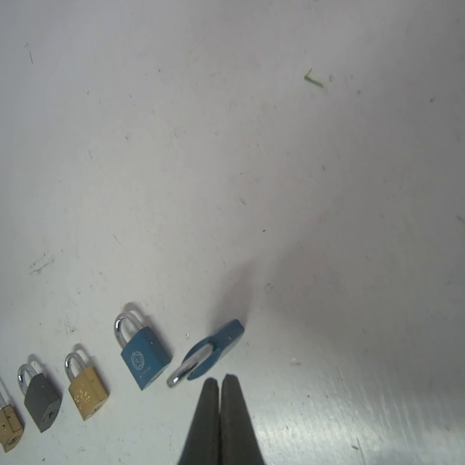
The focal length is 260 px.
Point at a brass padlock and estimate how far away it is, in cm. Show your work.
Location: (88, 393)
Opposite edges: (69, 354), (97, 410)
Size in the image = sqrt((97 - 69)^2 + (410 - 354)^2) = 63 px
True size ≈ 4.7 cm
Distance from the camera = focal length * true size / size in the image = 260 * 4.7 / 63 = 19.4 cm
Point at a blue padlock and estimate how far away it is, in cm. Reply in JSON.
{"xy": [145, 355], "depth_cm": 14.8}
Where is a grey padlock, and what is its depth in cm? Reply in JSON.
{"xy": [42, 398], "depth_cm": 20.5}
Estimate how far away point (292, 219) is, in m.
0.11
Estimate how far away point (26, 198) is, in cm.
22.5
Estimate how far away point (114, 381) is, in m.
0.18
